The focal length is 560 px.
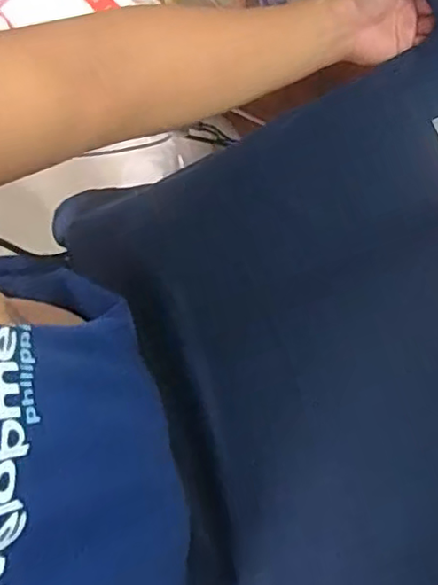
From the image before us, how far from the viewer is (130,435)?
390mm

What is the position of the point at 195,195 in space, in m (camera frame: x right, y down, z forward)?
(-0.020, -0.089, 0.503)

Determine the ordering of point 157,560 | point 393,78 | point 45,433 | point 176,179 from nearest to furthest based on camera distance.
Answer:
point 45,433, point 157,560, point 393,78, point 176,179

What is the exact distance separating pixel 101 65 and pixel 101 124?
1.47 inches

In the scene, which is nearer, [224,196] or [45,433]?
[45,433]

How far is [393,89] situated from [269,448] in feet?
1.035

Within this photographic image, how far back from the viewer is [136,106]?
14.77 inches

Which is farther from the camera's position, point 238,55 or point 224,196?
point 224,196

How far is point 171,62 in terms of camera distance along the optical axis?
375 millimetres

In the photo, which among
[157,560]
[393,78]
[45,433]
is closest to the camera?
[45,433]

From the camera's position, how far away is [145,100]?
1.239ft

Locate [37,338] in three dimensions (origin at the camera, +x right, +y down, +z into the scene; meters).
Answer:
(-0.083, 0.015, 0.301)

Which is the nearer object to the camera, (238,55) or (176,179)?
(238,55)

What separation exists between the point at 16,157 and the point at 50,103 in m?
0.034

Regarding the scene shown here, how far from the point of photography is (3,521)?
259 mm

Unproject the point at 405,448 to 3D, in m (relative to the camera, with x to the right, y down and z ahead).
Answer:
(0.149, 0.115, 0.468)

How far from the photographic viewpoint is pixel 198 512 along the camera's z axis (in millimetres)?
493

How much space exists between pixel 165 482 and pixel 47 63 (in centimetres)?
28.7

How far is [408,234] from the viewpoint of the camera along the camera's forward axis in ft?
1.563

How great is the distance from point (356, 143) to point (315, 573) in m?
0.327

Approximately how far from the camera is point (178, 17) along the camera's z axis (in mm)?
376

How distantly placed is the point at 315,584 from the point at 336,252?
23.9cm

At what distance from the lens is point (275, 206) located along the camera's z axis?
497 mm
